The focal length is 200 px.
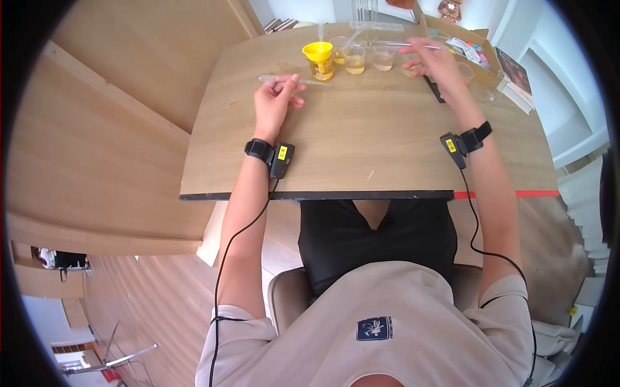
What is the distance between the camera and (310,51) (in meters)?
0.35

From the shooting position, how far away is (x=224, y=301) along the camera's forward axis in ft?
0.86

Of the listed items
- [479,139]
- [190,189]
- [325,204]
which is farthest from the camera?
[325,204]

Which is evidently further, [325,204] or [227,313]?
[325,204]

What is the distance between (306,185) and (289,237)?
821 mm

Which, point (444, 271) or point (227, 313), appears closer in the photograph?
point (227, 313)

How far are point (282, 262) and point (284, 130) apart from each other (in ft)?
2.88

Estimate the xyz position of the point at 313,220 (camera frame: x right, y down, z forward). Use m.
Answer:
(0.008, 0.071, 0.601)

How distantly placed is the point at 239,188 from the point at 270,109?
0.525 feet

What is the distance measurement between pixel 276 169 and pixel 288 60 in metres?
0.35

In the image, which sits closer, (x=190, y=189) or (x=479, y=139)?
(x=479, y=139)

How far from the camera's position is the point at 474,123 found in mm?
229

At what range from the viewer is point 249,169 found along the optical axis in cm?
35.3

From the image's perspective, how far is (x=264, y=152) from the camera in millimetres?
360

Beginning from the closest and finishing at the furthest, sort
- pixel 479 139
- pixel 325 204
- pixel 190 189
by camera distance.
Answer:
pixel 479 139 → pixel 190 189 → pixel 325 204

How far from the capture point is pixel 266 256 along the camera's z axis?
1117mm

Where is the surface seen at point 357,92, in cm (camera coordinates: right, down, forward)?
(11.0, -24.8, 41.9)

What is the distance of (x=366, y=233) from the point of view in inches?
21.70

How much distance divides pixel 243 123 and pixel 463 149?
1.597 ft

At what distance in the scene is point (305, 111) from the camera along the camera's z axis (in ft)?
1.41

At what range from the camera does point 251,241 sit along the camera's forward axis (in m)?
0.34

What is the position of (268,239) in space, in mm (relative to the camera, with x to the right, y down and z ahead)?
(-251, 253, 1134)

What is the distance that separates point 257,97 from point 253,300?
37.2 centimetres
